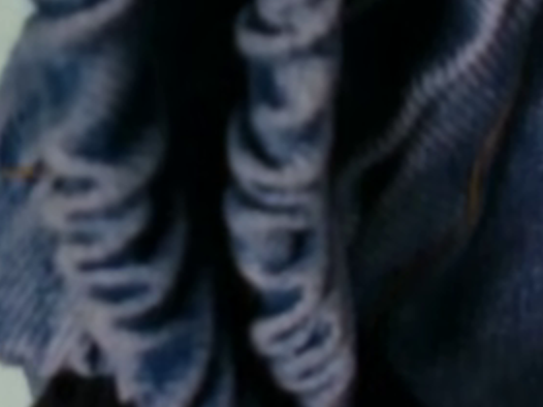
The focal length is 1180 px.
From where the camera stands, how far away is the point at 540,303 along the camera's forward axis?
11.7 centimetres

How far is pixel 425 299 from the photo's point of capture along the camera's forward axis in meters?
0.116

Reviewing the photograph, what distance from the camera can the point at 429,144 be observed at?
0.108m

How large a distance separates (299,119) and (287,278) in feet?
0.039

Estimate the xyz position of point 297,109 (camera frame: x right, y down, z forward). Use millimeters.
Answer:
(2, -7, 87)

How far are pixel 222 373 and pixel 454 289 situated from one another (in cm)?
3.7

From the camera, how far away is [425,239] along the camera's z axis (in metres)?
0.112

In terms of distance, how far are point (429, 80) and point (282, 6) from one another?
2.2 centimetres

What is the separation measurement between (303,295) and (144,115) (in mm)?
18

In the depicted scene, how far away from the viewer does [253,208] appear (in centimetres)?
8.9

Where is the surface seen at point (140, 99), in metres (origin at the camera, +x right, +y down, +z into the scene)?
(-0.010, -0.008, 0.087)

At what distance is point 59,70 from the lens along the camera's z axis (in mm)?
85

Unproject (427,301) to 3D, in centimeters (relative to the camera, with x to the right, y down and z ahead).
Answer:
(1.5, 0.9, 11.6)

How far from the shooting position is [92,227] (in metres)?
0.085

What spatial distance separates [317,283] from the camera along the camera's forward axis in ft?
0.290

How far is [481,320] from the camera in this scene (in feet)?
0.386
